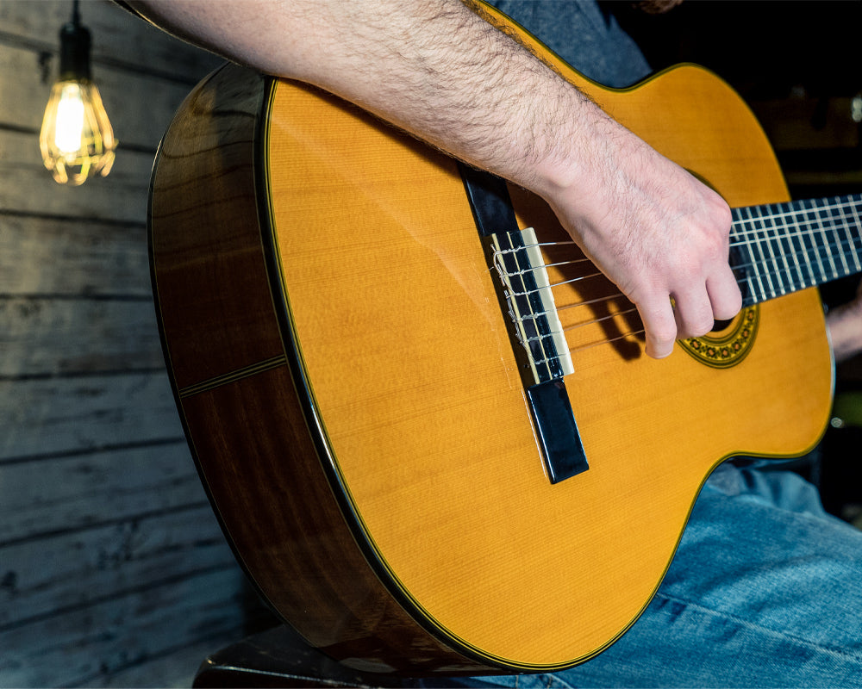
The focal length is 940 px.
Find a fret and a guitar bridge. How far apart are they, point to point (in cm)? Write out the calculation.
Fret: pixel (755, 255), depth: about 67.7 cm
Guitar bridge: pixel (528, 321), depth: about 51.9 cm
Gap across the image: about 18.6 cm
Depth gap = 67.7 - 51.9 = 15.8 cm
Straight-line distance = sqrt(gap across the image^2 + depth gap^2) = sqrt(18.6^2 + 15.8^2) = 24.4 cm
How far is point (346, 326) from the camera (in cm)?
45.8
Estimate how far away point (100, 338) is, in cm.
92.5
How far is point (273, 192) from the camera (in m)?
0.45
